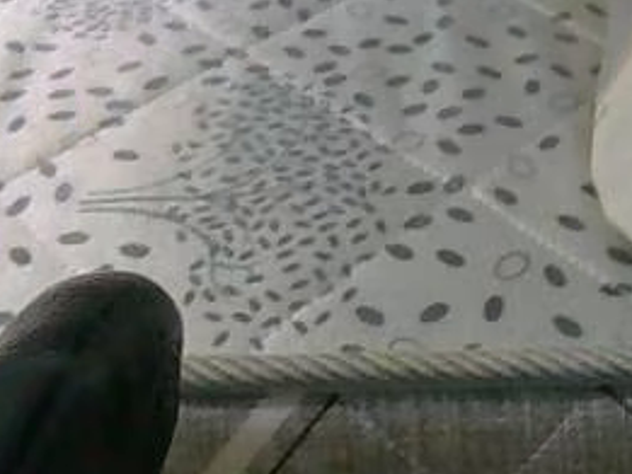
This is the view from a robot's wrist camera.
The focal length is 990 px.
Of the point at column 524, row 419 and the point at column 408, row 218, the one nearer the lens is the point at column 524, row 419.
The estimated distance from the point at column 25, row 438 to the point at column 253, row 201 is 235 millimeters.
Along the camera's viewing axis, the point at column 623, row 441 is 251 millimeters out.
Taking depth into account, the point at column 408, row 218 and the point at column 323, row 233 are 26 millimeters apart.
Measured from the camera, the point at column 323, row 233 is 294 millimeters away.
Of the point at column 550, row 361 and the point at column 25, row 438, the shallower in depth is the point at column 25, row 438.
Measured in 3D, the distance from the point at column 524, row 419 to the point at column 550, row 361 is 17 millimeters.
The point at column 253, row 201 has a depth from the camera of 305 millimeters.
